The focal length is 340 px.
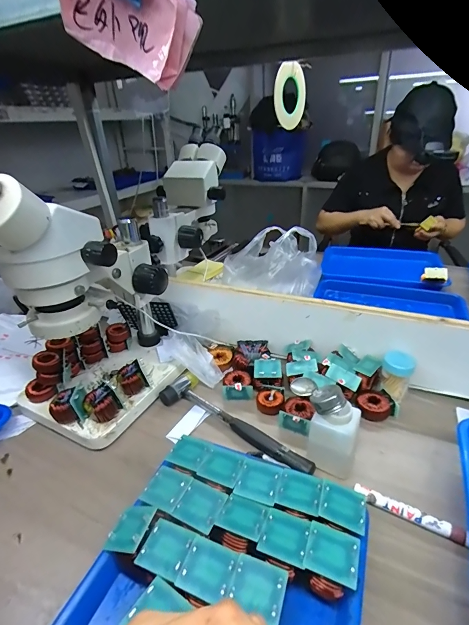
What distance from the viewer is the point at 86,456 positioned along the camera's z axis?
48.7 centimetres

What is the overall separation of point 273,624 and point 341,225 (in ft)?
3.912

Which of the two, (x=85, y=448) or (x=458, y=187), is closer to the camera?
(x=85, y=448)

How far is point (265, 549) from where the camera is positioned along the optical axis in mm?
327

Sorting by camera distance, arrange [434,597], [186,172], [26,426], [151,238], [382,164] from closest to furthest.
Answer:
[434,597] < [26,426] < [151,238] < [186,172] < [382,164]

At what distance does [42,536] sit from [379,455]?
1.413 ft

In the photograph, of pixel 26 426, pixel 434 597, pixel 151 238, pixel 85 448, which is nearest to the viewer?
pixel 434 597

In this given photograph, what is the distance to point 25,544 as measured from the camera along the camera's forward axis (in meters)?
0.385

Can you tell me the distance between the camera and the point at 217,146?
84.2cm

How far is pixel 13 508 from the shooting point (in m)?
0.427

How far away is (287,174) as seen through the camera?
204.4 cm

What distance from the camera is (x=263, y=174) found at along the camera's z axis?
2.038 m

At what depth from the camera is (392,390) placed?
1.800 feet

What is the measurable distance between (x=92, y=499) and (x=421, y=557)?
1.254 feet

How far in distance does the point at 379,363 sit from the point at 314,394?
7.19 inches

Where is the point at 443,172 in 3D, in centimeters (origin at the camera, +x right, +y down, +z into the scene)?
(75.5, -50.5, 122.4)

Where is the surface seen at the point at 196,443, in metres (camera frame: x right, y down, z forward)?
(-0.049, 0.169, 0.436)

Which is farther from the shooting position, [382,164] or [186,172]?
[382,164]

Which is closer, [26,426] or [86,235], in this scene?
[86,235]

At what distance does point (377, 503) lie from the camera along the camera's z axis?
15.70 inches

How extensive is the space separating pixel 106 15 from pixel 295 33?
2.075 ft

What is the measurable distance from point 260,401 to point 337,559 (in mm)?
250

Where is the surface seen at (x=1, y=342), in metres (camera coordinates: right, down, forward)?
(-0.439, 0.057, 0.638)
